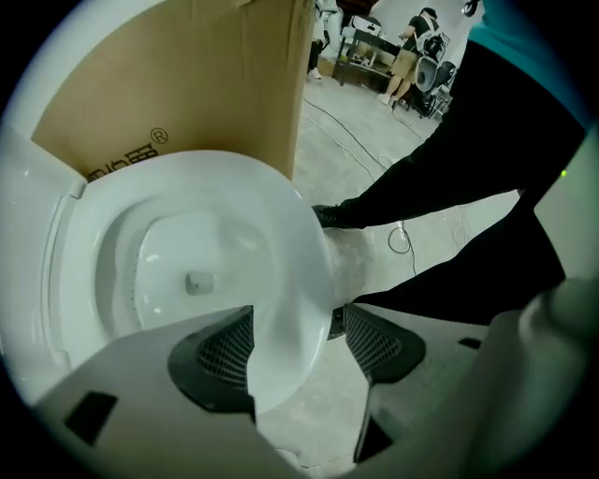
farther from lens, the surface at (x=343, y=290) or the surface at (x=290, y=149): the surface at (x=343, y=290)
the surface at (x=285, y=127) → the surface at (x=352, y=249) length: 52.9cm
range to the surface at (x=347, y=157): 78.2cm
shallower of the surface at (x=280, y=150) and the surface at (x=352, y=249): the surface at (x=280, y=150)
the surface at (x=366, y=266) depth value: 58.9cm
